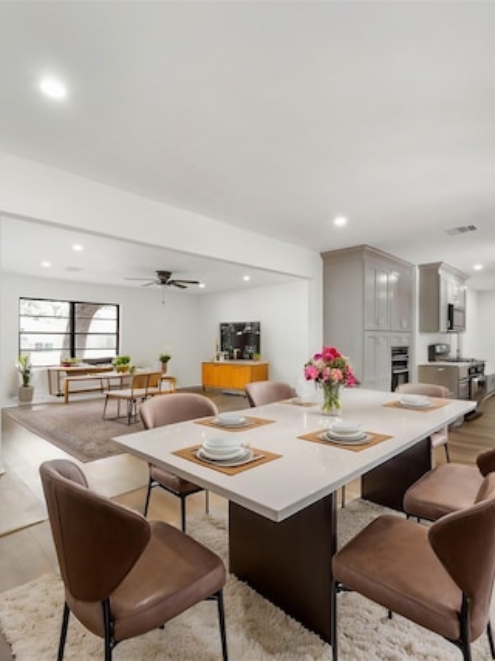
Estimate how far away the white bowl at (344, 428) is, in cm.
178.2
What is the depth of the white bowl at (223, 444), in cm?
154.0
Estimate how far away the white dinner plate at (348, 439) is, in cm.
174.2
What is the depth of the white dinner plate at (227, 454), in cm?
151.3
